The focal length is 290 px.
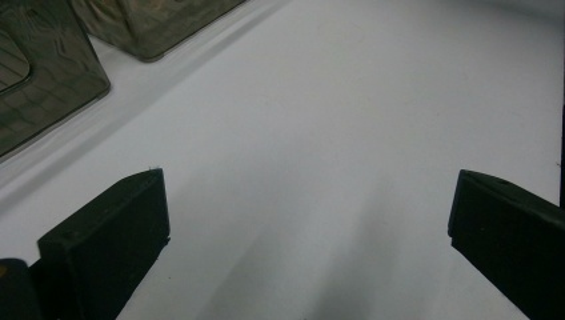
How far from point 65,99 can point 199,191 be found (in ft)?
0.33

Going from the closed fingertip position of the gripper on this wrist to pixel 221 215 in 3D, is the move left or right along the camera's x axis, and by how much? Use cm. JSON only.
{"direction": "left", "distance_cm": 4.0}

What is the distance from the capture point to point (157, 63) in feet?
0.70

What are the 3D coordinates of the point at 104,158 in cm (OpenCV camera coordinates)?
(-10.0, -0.1, 16.1)

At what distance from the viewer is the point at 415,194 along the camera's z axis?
156 millimetres

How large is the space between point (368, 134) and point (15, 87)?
0.19 metres

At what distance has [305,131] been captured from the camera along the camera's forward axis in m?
0.18

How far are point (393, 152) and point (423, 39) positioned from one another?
137 mm

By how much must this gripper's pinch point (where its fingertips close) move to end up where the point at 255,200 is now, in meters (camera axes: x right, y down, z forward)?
(-0.024, 0.013, 0.036)

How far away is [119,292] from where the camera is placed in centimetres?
6.4

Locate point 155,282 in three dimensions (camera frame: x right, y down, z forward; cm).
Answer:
(-5.5, 5.3, 12.4)

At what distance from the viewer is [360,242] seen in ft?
0.46

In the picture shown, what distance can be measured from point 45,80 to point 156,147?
6.7cm

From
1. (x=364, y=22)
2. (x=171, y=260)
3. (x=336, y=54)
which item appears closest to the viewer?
(x=171, y=260)

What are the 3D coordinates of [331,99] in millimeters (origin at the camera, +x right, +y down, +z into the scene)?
(33, -42, 198)

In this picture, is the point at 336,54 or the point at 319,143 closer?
the point at 319,143

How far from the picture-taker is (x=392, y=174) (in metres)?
0.16

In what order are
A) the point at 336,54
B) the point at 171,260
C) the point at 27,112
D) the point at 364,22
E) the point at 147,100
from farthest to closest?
the point at 364,22 > the point at 336,54 > the point at 147,100 > the point at 27,112 > the point at 171,260

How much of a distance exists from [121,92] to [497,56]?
29.2 centimetres

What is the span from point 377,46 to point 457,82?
6.8 centimetres

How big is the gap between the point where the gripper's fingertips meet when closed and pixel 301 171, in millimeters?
48

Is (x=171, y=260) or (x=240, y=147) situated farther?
(x=240, y=147)

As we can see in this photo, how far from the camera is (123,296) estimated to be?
65mm

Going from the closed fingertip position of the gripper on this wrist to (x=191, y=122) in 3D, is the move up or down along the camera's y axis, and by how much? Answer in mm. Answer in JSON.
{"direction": "up", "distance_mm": 31}

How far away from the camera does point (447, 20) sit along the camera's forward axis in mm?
269

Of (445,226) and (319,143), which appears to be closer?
(445,226)

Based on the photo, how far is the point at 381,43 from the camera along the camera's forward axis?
0.24 metres
